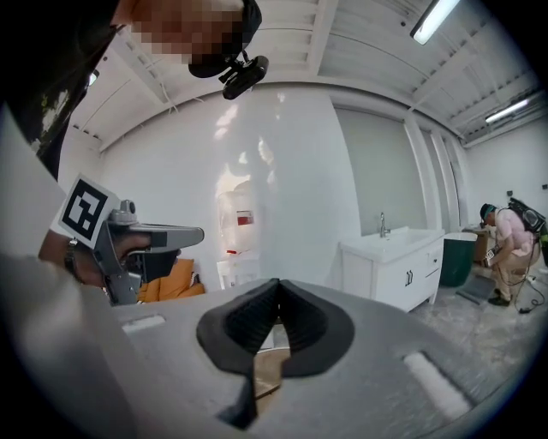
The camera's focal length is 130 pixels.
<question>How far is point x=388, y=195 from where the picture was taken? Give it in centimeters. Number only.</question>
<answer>133.3</answer>
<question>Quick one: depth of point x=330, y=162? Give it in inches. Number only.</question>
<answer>46.6</answer>
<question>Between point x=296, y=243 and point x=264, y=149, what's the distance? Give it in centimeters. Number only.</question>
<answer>95.9</answer>
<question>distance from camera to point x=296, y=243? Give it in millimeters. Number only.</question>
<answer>1152</answer>
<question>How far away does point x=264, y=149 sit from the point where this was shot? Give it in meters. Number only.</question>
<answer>1.184</answer>
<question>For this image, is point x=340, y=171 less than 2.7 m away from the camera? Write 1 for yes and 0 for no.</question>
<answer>1</answer>
